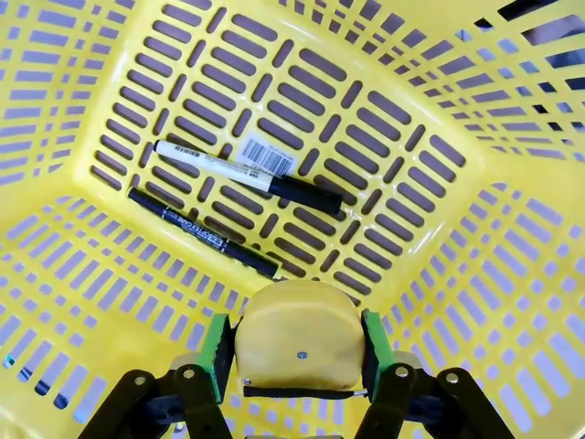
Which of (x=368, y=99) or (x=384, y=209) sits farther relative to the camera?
(x=384, y=209)

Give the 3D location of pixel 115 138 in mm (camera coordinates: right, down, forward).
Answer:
(-137, -69, 225)

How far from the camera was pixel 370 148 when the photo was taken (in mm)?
221

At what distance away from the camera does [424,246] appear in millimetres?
240

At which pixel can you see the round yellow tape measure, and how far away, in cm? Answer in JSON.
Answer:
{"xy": [297, 338], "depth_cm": 12.1}

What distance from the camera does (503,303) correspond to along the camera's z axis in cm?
15.7

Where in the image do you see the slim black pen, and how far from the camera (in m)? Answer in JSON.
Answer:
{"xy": [201, 230], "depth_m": 0.238}

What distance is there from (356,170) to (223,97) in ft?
0.35

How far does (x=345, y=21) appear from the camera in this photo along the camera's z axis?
0.16 meters

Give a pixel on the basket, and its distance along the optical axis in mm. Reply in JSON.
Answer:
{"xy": [474, 211], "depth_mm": 209}

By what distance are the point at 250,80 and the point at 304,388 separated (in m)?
0.19

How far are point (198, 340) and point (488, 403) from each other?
6.58 inches

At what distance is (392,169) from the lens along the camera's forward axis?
0.23 metres

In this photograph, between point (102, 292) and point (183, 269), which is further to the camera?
point (183, 269)

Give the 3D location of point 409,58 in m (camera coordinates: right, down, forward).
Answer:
(0.063, -0.091, 0.156)

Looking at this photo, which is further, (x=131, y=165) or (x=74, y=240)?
(x=131, y=165)

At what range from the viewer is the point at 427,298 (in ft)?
0.71

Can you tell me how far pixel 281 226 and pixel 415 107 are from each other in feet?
0.42

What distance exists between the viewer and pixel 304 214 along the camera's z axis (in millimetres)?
240

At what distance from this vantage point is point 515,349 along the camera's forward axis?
0.443 ft
